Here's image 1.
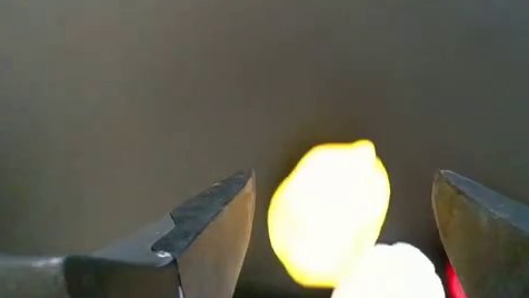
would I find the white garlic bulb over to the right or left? right
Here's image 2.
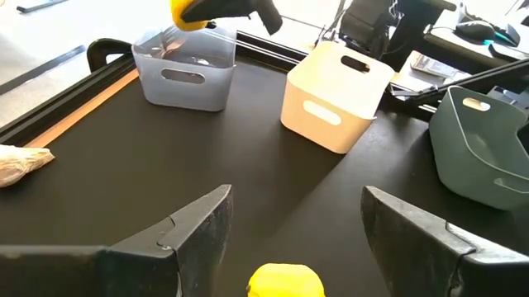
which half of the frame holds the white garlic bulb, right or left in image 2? left
